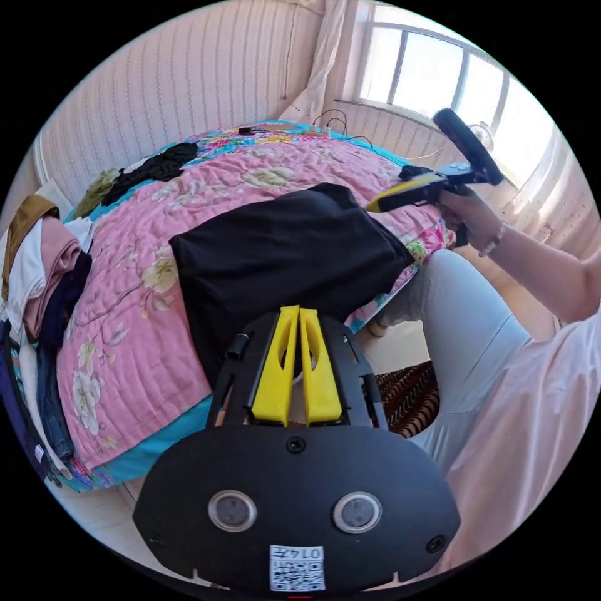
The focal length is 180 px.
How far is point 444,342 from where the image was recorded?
0.250 metres

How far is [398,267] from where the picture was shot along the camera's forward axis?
0.309 m

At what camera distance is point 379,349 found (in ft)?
2.660

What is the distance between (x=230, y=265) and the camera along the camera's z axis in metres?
0.268

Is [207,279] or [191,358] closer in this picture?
[191,358]

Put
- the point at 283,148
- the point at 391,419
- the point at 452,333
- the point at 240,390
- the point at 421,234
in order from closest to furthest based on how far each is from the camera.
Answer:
the point at 240,390, the point at 452,333, the point at 391,419, the point at 421,234, the point at 283,148

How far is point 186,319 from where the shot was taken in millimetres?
230

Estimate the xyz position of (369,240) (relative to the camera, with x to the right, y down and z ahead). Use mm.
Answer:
(132, -130, 318)

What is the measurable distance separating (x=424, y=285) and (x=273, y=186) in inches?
18.52

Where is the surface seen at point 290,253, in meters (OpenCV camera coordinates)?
(-0.018, -0.090, 0.289)

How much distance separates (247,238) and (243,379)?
11.05 inches

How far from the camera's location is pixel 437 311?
291mm

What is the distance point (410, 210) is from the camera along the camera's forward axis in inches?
16.13

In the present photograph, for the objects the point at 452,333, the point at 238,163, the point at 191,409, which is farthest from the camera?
the point at 238,163

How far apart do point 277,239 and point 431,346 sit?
0.356m

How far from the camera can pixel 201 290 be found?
0.244 m

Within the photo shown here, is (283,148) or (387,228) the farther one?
(283,148)

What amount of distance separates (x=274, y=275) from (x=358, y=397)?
0.764 ft

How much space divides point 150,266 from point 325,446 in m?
0.381

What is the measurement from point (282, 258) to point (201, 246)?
0.152 metres

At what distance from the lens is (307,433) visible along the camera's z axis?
0.160 ft

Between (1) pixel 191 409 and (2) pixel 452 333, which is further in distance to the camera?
(2) pixel 452 333

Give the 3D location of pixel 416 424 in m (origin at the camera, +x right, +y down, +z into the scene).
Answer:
(0.207, 0.211, 0.237)
